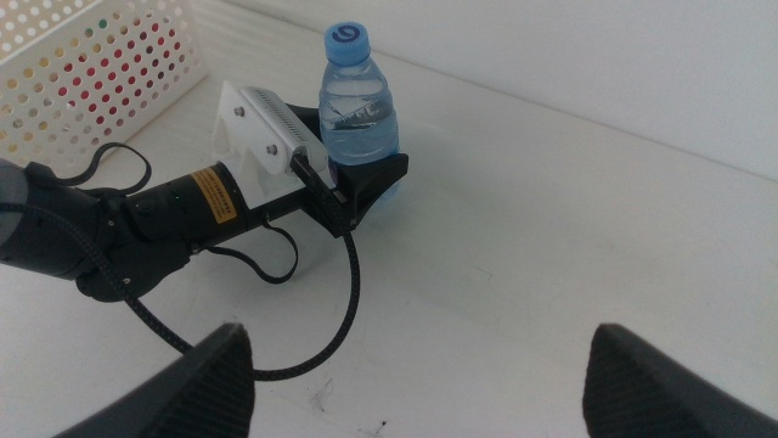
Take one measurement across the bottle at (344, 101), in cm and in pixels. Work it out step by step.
True span ≈ 5.6 cm
Edges: (319, 107), (390, 92)
Apparent span = √((390 - 319)² + (107 - 92)²) = 73 px
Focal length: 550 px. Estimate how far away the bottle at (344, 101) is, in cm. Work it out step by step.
Distance = focal length · true span / apparent span = 550 · 5.6 / 73 = 42.2 cm
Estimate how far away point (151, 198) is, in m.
0.359
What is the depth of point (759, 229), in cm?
48.3
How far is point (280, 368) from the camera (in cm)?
41.5
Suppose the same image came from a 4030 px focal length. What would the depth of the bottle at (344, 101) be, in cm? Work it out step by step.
Distance = focal length · true span / apparent span = 4030 · 5.6 / 73 = 309.2 cm
